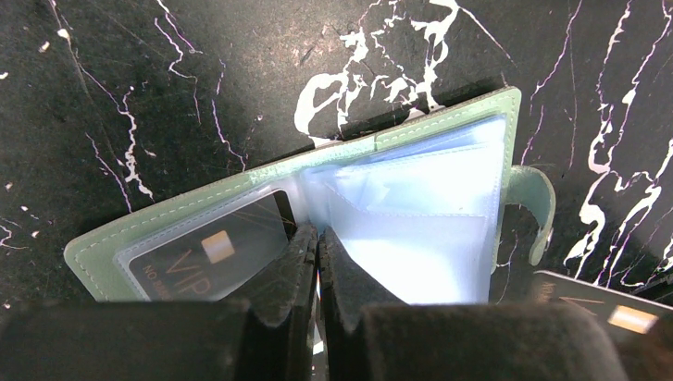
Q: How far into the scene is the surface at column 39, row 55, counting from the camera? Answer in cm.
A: Approx. 9.0 cm
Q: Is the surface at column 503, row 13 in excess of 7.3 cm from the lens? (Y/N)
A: Y
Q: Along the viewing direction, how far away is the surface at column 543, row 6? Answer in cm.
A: Approx. 13.7 cm
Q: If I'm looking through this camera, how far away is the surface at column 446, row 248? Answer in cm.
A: Approx. 16.9 cm
